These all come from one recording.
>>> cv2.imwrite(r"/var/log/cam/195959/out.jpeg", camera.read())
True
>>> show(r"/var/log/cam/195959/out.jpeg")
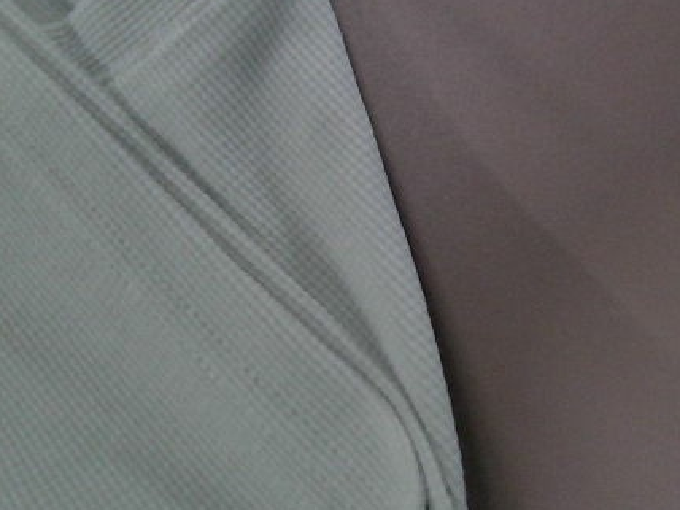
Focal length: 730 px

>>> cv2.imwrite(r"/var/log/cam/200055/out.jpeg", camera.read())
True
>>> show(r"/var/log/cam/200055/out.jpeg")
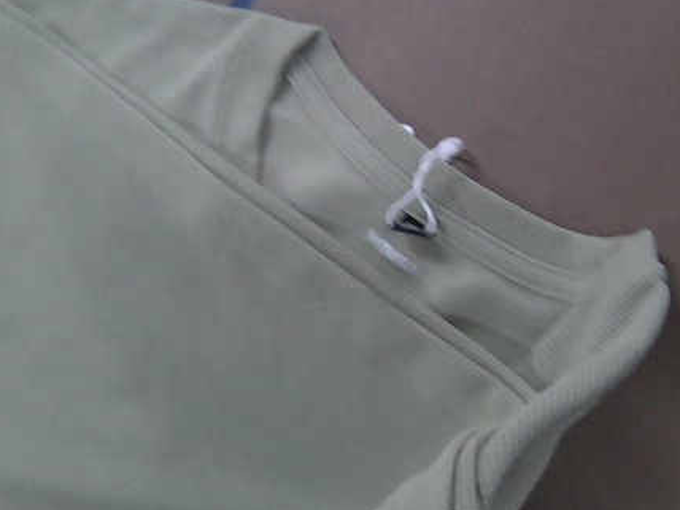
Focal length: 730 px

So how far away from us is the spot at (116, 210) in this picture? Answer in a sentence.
From the lens, the spot at (116, 210) is about 34.8 cm away.
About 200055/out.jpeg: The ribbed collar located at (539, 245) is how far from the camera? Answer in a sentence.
Looking through the camera, the ribbed collar located at (539, 245) is about 28.0 cm away.
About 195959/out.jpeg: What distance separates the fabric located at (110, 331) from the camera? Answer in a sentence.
Along the camera's viewing axis, the fabric located at (110, 331) is 18.3 cm out.
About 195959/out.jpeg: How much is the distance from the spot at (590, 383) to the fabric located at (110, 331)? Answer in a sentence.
distance from the spot at (590, 383) to the fabric located at (110, 331) is roughly 11.7 cm
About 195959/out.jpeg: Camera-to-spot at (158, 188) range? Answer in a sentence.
Seen from the camera, the spot at (158, 188) lies at a depth of 18.1 cm.
